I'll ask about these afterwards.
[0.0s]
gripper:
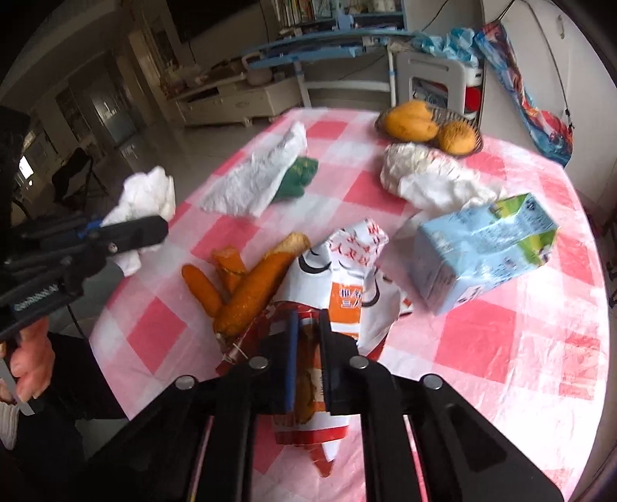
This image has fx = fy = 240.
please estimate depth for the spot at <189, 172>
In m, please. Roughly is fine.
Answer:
1.33 m.
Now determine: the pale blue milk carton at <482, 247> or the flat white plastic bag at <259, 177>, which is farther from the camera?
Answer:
The flat white plastic bag.
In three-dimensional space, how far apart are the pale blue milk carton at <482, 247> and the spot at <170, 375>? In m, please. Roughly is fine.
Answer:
0.23 m.
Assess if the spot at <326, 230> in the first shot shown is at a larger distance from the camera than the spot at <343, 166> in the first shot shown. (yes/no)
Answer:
No.
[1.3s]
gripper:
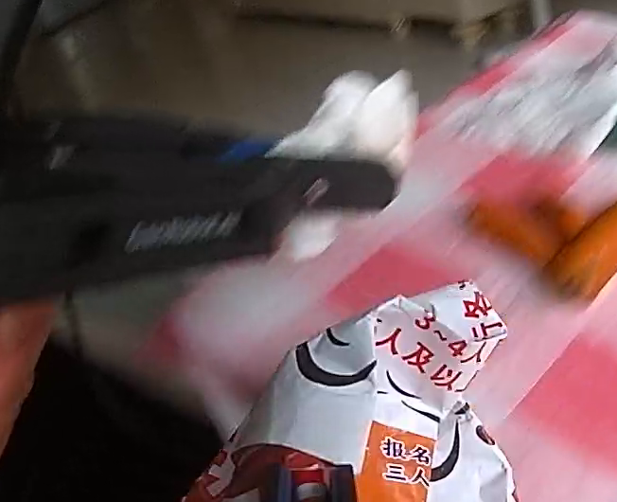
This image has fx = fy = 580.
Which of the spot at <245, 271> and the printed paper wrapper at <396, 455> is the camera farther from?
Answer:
The spot at <245, 271>.
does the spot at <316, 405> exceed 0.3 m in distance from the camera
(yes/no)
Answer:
No.
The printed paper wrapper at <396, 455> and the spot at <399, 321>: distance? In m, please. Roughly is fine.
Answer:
0.04 m.
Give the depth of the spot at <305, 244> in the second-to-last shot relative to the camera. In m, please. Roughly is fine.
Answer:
0.17 m.
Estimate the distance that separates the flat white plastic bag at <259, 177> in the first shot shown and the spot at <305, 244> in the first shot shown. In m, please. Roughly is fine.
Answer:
0.10 m.
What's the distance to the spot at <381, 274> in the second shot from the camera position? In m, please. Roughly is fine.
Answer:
0.27 m.
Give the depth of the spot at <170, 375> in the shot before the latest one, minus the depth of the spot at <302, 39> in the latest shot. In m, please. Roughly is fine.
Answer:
-1.99 m.
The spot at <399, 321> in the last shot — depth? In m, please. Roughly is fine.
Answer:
0.15 m.
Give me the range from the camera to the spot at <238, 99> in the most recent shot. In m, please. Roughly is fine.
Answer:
1.79 m.
